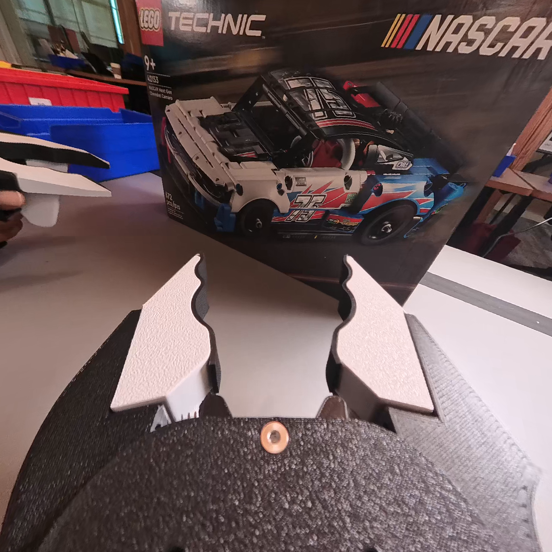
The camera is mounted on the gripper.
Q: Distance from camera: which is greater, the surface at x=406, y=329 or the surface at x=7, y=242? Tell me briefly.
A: That would be the surface at x=7, y=242.
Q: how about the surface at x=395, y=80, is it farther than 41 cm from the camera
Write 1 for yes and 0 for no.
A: 0
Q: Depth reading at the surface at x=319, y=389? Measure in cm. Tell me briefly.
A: Roughly 19.7 cm from the viewpoint.
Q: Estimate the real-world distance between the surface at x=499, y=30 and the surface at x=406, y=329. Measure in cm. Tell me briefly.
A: They're about 19.1 cm apart.
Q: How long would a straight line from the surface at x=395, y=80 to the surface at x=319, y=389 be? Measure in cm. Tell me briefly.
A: I'd say 24.5 cm.
